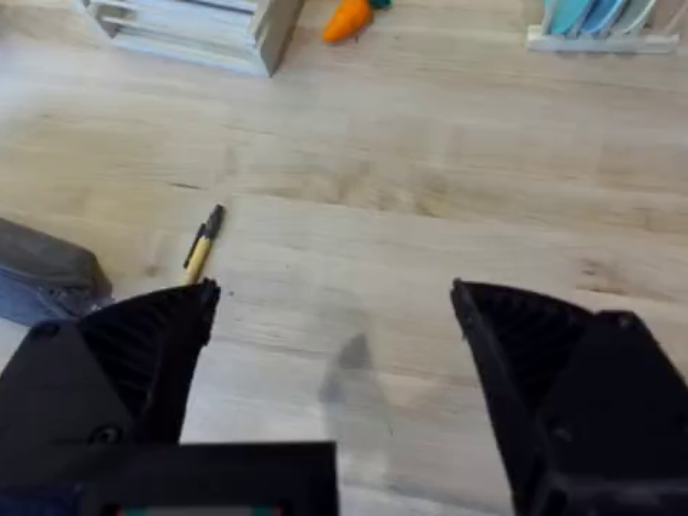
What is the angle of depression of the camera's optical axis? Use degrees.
74°
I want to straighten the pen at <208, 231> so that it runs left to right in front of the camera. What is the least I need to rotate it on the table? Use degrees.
70°
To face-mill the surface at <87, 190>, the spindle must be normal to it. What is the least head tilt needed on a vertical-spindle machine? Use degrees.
0°
